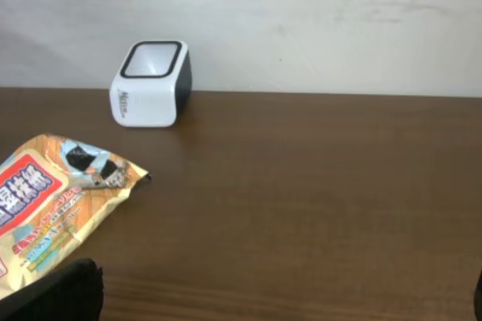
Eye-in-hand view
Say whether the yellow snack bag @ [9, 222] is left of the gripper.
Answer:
Yes.
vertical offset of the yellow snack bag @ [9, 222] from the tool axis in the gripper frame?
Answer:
12 cm down.
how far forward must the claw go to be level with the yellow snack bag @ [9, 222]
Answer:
About 18 cm.
